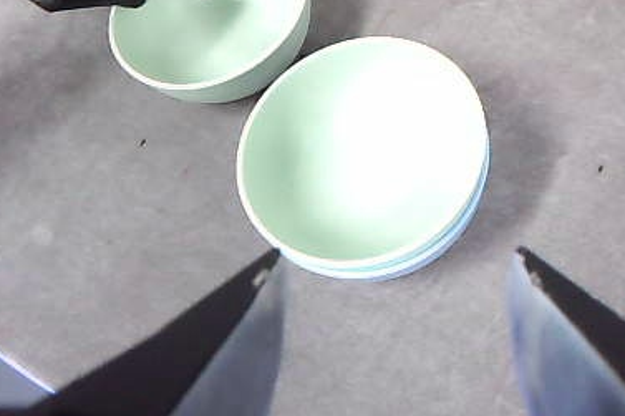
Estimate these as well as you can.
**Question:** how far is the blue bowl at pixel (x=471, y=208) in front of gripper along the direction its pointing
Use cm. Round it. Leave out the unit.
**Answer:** 22

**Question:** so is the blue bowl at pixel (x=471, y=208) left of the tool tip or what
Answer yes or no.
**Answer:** No.

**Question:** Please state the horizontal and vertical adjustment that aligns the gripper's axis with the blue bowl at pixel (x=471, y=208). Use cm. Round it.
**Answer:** right 4; down 11

